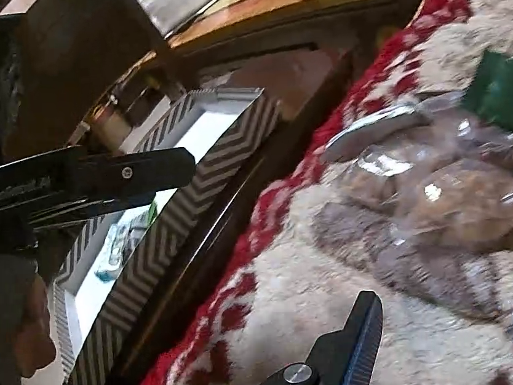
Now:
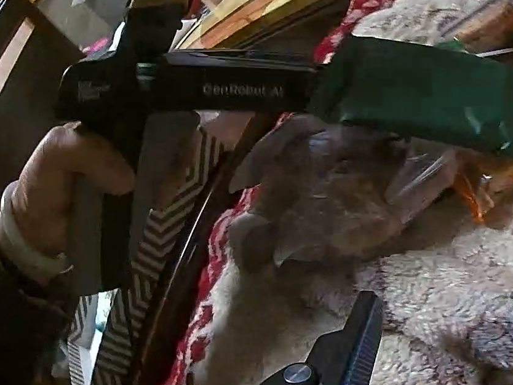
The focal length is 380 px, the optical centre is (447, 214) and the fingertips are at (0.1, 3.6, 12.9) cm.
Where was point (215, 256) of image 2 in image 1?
[263, 225]
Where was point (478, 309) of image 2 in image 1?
out of view
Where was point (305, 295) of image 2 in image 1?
[398, 277]
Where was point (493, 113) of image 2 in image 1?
out of view
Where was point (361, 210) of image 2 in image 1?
[480, 206]
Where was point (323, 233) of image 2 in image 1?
[442, 221]
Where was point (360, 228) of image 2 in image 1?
[478, 222]
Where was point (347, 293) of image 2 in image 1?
[452, 281]
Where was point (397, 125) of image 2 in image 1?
out of view
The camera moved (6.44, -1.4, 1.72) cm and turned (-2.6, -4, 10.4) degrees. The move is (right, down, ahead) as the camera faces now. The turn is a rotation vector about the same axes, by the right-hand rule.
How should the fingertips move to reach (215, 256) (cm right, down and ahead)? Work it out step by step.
Same point in image 1: (263, 225)
Lens distortion: too large to triangulate
Depth by eye ≈ 26.1 cm
Right of the camera ≈ -18.6 cm
Down from the camera ≈ 3.4 cm
Offset = (right, down, depth) - fingertips = (-18.6, 3.4, 26.1) - (0.1, 3.6, 12.9) = (-18.7, -0.2, 13.2) cm
Between the fingers? no
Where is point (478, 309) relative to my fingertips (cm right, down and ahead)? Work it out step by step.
Same point in image 1: out of view, so can't triangulate
Depth by eye ≈ 13.5 cm
Right of the camera = (x - centre x) · depth / focal length = (478 - 447) · 13.5 / 380 = 1.1 cm
Down from the camera = (y - centre y) · depth / focal length = (309 - 214) · 13.5 / 380 = 3.4 cm
Offset = (right, down, depth) - fingertips = (1.1, 3.4, 13.5) - (0.1, 3.6, 12.9) = (1.0, -0.2, 0.6) cm
Between the fingers? maybe
